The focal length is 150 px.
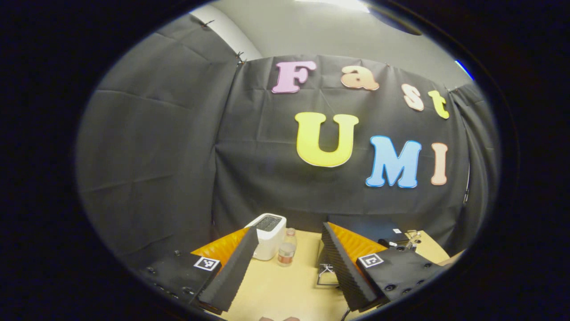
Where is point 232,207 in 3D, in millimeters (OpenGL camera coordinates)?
(-354, -337, -873)

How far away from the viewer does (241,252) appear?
90 mm

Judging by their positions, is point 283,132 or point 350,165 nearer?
point 350,165

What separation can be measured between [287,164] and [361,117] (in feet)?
1.827

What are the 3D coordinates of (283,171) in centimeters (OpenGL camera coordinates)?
(-1.0, -5.8, -81.8)

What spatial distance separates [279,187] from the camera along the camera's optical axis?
0.822m

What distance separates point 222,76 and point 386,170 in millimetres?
1303

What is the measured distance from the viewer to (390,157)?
0.669m

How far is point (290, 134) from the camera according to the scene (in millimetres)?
825

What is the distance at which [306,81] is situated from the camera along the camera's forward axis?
0.839 meters

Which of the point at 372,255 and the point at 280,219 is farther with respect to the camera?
the point at 280,219

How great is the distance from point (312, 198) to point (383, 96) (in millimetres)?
893

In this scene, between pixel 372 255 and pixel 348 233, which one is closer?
pixel 372 255

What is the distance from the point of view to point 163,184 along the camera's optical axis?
0.490 meters

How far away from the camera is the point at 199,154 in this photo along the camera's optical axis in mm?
707

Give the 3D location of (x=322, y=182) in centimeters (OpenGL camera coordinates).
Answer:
(20.6, -12.1, -76.8)

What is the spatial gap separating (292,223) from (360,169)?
0.547 metres

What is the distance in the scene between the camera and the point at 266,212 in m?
0.854

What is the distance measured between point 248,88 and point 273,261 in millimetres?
1216

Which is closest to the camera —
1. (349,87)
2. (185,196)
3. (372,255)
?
(372,255)

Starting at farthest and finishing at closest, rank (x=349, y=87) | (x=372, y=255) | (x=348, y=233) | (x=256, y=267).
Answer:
(x=349, y=87) > (x=256, y=267) > (x=348, y=233) > (x=372, y=255)

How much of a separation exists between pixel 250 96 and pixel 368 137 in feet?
2.754

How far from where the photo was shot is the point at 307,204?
31.09 inches
